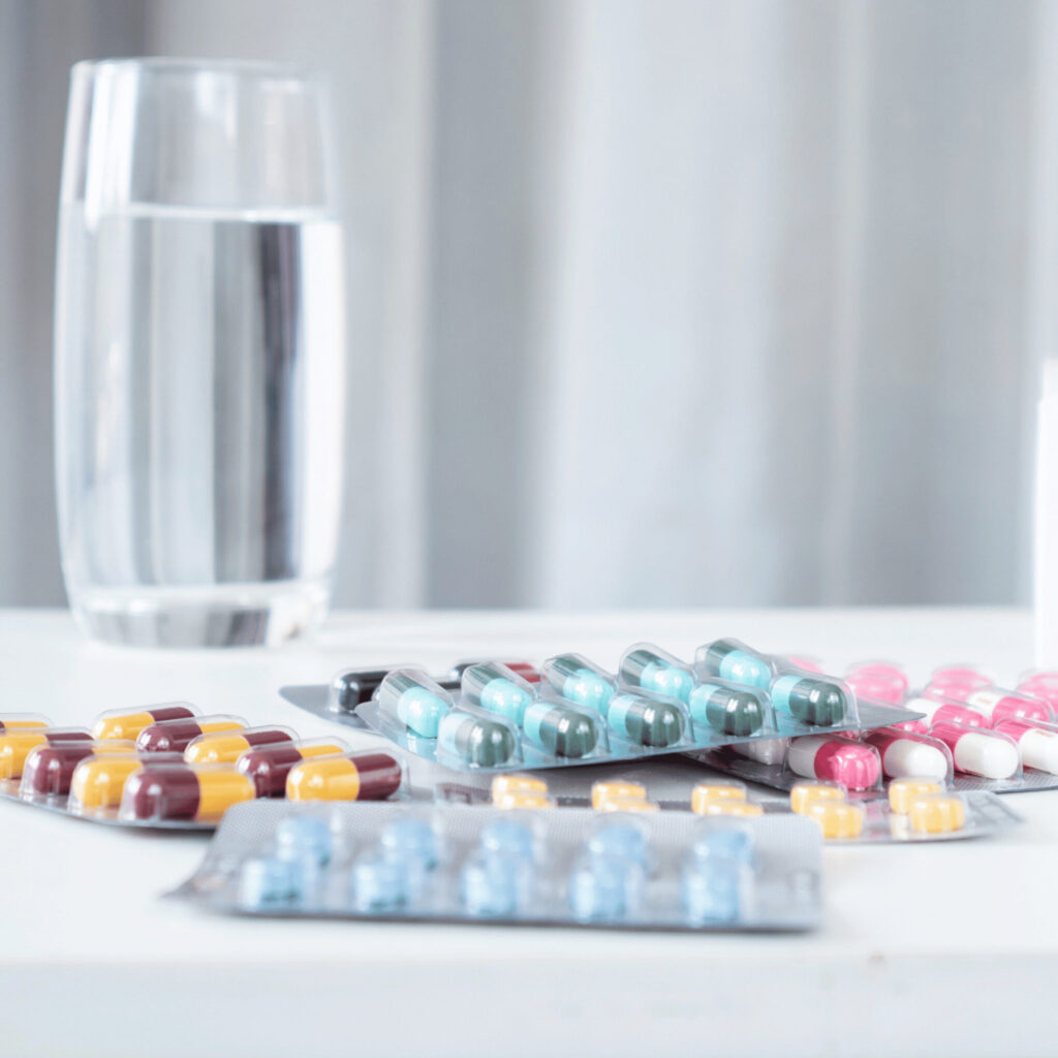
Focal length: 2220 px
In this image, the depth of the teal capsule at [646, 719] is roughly 14.3 in.
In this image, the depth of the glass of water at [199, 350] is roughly 20.8 in.
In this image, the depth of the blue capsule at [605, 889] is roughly 12.0 in.
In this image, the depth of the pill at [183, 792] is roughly 13.5 in.
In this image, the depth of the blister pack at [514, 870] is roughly 12.2 in.
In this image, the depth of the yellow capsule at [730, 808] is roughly 13.5 in.
